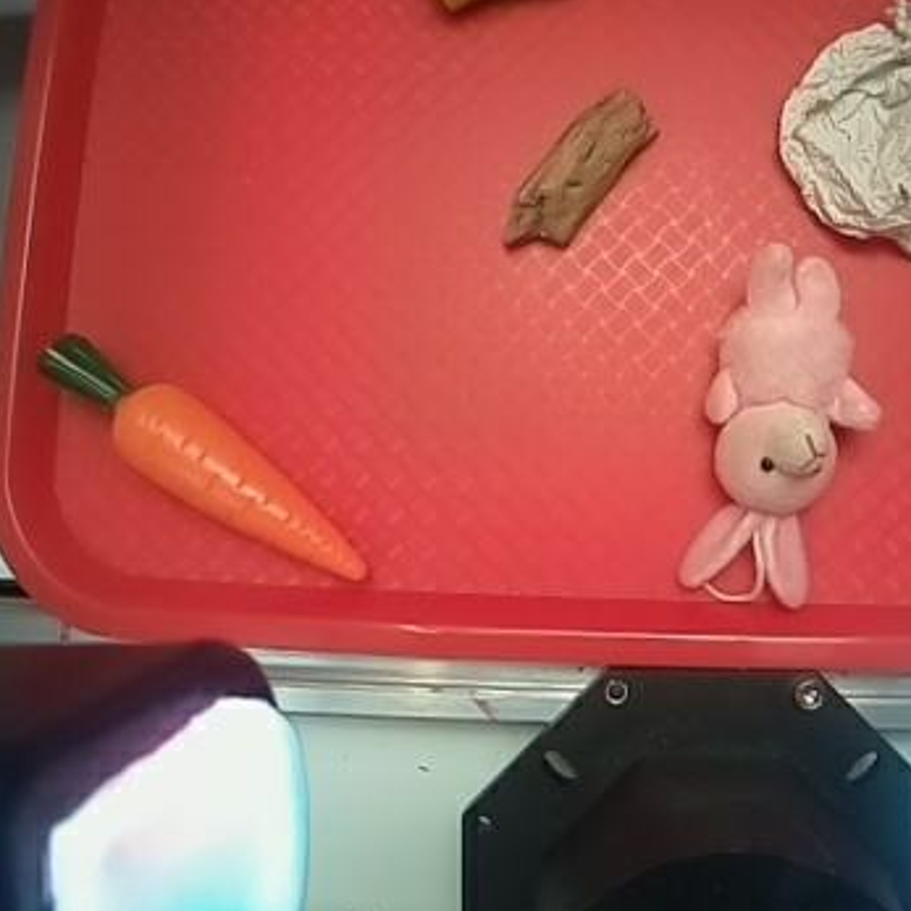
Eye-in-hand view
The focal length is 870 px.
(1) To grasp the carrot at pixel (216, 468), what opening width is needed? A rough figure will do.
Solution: I'd estimate 3 centimeters.
